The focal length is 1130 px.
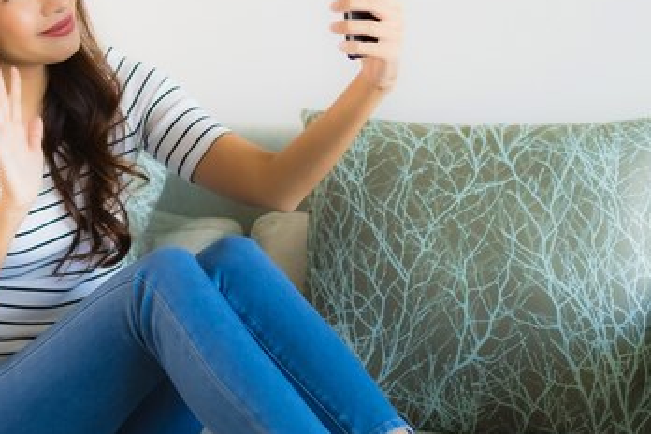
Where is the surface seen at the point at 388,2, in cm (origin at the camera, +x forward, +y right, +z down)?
(141, 8, -27)

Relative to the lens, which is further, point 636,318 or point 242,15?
point 242,15

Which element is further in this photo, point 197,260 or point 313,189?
point 313,189

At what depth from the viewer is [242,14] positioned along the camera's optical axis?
213cm

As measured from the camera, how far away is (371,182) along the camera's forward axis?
1690 mm

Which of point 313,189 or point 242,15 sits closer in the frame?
point 313,189

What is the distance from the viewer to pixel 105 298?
133 centimetres

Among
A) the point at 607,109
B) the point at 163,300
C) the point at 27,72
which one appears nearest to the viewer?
the point at 163,300

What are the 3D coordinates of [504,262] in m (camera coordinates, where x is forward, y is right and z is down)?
(1.60, 0.25, 0.06)

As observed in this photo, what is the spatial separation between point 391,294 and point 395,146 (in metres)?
0.23

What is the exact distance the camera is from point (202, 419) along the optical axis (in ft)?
4.19

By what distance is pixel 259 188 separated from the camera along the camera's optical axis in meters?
1.60

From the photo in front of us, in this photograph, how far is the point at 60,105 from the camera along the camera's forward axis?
1.56 m

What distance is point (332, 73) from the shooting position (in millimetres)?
2101

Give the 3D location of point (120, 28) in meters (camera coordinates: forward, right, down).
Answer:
(2.22, -0.41, -0.37)

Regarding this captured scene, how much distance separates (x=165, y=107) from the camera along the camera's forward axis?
1.65 m

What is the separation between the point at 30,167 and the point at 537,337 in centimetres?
73

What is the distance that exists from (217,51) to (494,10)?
538mm

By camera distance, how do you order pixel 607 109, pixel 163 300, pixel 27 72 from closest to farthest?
pixel 163 300 < pixel 27 72 < pixel 607 109

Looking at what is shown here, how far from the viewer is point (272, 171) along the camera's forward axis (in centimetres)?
158

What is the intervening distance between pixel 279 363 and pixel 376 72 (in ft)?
1.29

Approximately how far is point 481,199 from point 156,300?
556mm

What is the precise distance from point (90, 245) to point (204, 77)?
0.68 metres
